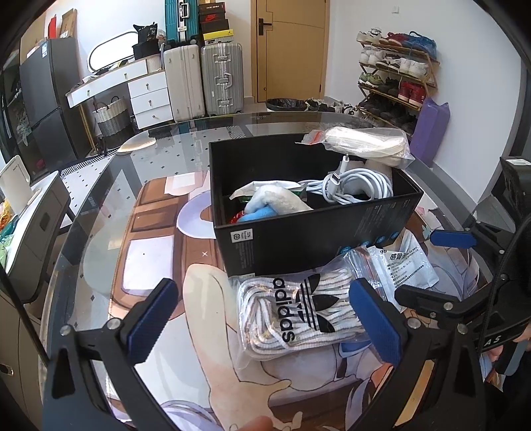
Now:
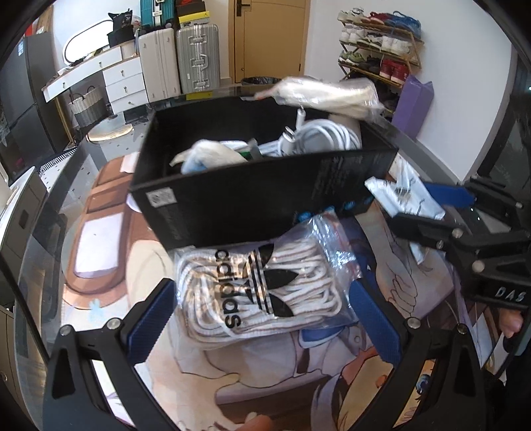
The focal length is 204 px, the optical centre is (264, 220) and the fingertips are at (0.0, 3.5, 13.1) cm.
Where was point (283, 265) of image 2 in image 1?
[327, 292]
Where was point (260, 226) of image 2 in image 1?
[309, 258]
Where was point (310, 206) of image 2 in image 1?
[351, 242]
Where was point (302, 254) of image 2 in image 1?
[341, 282]
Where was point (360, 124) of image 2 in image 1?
[392, 170]
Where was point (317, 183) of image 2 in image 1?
[360, 225]
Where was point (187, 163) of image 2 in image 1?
[254, 202]
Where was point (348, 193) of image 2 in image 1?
[381, 231]
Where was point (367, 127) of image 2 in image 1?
[398, 172]
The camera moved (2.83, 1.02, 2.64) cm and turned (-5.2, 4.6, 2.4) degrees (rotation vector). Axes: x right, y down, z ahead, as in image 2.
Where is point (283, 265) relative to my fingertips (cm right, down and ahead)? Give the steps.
Same point in image 1: (327, 292)
Lens distortion: too large to triangulate
Estimated depth ≈ 11.3 cm
Right of the camera = (x - centre x) · depth / focal length = (283 - 264) · 11.3 / 204 = 1.1 cm
Down from the camera = (y - centre y) · depth / focal length = (265 - 220) · 11.3 / 204 = 2.5 cm
From the fingertips = (right, down, depth) - fingertips = (1.1, 2.5, 11.3) - (0.0, 3.5, 13.1) = (1.1, -1.0, -1.8) cm
Between the fingers? maybe
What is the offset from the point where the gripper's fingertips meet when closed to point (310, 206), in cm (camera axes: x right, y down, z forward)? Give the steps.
Same point in image 1: (351, 242)
Lens distortion: too large to triangulate
Estimated depth ≈ 13.8 cm
Right of the camera = (x - centre x) · depth / focal length = (310 - 264) · 13.8 / 204 = 3.1 cm
Down from the camera = (y - centre y) · depth / focal length = (206 - 220) · 13.8 / 204 = -0.9 cm
From the fingertips = (right, down, depth) - fingertips = (3.1, -0.9, 13.8) - (0.0, 3.5, 13.1) = (3.1, -4.4, 0.7) cm
Between the fingers? no
